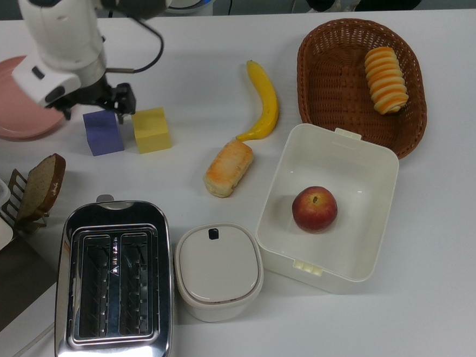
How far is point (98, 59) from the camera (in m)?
0.664
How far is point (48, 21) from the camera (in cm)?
55.4
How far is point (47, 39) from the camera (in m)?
0.583
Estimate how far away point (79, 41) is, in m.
0.599
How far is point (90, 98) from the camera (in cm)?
73.6
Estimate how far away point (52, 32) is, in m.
0.569
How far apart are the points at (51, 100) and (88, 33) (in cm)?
12.2
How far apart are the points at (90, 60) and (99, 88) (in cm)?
8.5
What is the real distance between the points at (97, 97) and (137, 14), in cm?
15.8
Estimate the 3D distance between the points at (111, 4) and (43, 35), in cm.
10.5
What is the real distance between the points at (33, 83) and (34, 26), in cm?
10.6
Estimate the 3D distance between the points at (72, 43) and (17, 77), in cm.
12.2
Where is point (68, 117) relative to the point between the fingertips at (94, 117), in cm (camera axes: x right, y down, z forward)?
-4.3, 0.4, -1.6
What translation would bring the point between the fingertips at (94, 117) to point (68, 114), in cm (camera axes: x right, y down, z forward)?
-4.1, -0.1, -2.0
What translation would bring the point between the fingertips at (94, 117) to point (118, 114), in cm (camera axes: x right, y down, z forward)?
5.0, 0.2, -3.4
